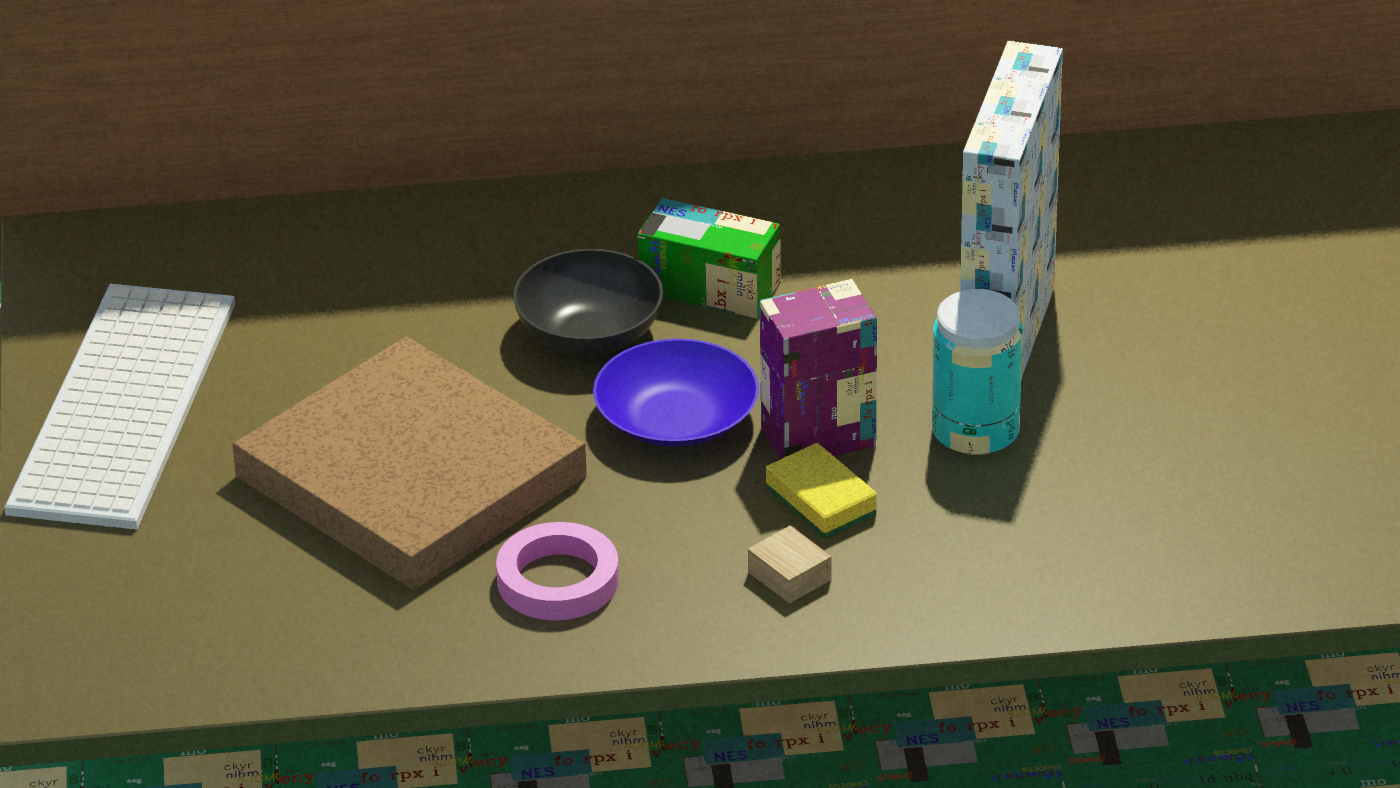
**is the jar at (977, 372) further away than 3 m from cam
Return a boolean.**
True

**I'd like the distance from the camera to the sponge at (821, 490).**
About 4.50 m.

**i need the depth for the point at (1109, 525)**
I'd say 4.49 m.

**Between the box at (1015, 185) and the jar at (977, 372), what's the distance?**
Roughly 0.18 m in a straight line.

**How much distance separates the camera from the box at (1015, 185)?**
Maybe 4.48 m.

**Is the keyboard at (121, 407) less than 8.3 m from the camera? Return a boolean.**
True

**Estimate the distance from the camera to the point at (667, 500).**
The camera is 4.53 m from the point at (667, 500).

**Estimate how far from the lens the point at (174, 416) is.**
About 4.63 m.

